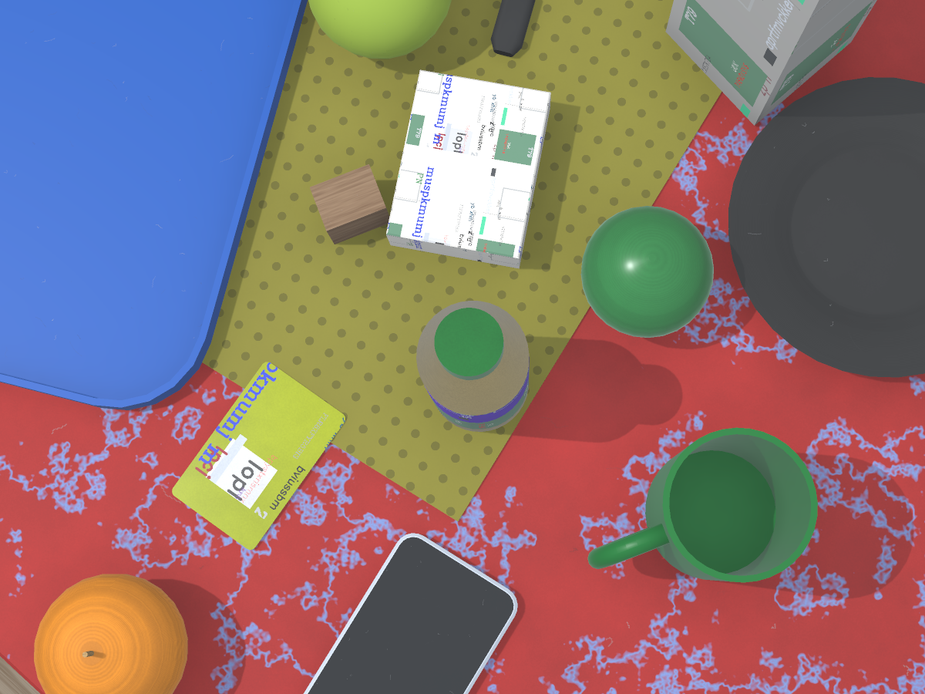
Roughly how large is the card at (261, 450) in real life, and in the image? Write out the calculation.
Real size ≈ 8.6 cm
Edge pixels: (210, 522), (306, 388)
Size in the image = √((306 − 210)² + (522 − 388)²) = 165 px
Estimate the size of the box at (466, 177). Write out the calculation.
Real size ≈ 9.4 cm
Edge pixels: (451, 256), (485, 81)
Size in the image = √((485 − 451)² + (256 − 81)²) = 178 px
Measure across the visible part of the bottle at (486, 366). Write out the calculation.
Real size ≈ 5.1 cm
Edge pixels: (417, 366), (528, 366)
Size in the image = 528 − 417 = 111 px
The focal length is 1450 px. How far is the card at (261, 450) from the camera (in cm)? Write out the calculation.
Distance from the camera = focal length × real size ÷ size in the image = 1450 × 8.6 ÷ 165 = 75.6 cm
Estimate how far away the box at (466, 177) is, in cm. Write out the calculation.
Distance from the camera = focal length × real size ÷ size in the image = 1450 × 9.4 ÷ 178 = 76.6 cm
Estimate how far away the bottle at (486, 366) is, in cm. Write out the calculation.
Distance from the camera = focal length × real size ÷ size in the image = 1450 × 5.1 ÷ 111 = 66.6 cm
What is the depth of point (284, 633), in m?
0.750
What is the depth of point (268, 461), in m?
0.761
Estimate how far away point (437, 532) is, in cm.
75.4
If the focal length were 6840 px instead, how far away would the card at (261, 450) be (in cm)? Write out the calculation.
Distance from the camera = focal length × real size ÷ size in the image = 6840 × 8.6 ÷ 165 = 356.5 cm
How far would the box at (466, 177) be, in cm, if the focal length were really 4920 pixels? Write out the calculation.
Distance from the camera = focal length × real size ÷ size in the image = 4920 × 9.4 ÷ 178 = 259.8 cm
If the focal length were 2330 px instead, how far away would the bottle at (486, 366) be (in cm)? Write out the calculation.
Distance from the camera = focal length × real size ÷ size in the image = 2330 × 5.1 ÷ 111 = 107.1 cm
